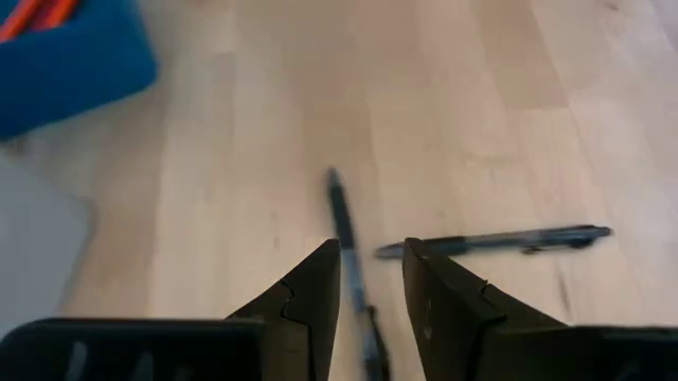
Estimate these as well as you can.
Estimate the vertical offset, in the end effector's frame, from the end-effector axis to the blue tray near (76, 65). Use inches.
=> Shift 2.3 inches up.
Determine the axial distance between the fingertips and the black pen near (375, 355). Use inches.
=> Approximately 1.9 inches.
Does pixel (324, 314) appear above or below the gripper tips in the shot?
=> In the shot, pixel (324, 314) is below the gripper tips.
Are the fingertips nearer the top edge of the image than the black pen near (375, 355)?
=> Yes.
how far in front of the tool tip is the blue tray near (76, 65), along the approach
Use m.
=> Estimated 0.125 meters.
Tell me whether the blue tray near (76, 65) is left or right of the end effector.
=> From what I can see, left.
